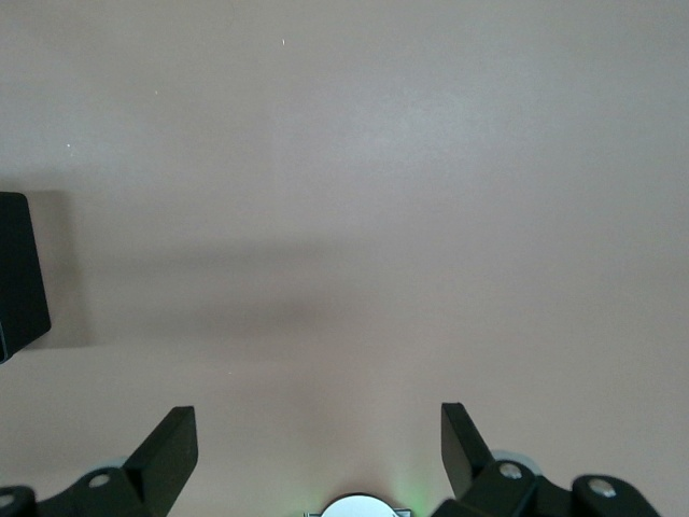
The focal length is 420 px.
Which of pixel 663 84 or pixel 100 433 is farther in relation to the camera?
pixel 100 433

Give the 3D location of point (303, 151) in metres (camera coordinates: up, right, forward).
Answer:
(0.161, -0.065, 0.616)

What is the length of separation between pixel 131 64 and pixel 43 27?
12.9cm

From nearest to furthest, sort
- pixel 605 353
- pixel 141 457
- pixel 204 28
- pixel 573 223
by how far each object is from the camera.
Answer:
1. pixel 141 457
2. pixel 204 28
3. pixel 573 223
4. pixel 605 353

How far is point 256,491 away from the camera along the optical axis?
735 mm

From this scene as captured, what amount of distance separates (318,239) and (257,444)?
373 millimetres

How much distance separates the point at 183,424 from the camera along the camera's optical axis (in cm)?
13.8

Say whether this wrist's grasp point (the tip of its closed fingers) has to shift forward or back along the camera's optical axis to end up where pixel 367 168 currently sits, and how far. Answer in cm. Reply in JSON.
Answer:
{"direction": "forward", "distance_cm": 45.6}

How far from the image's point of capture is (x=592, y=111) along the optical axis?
0.599 meters

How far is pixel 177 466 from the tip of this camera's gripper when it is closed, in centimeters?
5.4

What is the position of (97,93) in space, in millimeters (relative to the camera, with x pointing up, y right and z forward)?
(244, -364, 602)

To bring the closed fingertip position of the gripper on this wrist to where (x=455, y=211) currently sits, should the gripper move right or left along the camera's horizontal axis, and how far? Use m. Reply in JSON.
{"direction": "right", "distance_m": 0.175}

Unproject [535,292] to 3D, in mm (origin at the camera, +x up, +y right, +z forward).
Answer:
(-51, 297, 654)

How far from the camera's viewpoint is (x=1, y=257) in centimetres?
56.2

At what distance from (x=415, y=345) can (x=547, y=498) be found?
0.583 m

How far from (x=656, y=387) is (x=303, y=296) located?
602 millimetres

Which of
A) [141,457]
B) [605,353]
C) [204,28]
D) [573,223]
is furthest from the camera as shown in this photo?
[605,353]

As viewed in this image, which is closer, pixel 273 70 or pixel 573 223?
pixel 273 70

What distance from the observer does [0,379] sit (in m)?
0.694

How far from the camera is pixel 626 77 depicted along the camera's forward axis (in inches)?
23.18

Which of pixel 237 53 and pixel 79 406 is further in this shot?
pixel 79 406

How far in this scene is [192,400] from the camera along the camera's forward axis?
70.0 cm

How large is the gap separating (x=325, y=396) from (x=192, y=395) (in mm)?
225

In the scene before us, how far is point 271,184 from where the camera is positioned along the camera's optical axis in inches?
24.66

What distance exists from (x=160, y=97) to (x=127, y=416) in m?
0.525

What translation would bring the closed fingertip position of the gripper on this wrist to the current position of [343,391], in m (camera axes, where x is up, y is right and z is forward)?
(-0.159, 0.005, 0.530)

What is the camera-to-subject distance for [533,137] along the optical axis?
60.8 centimetres
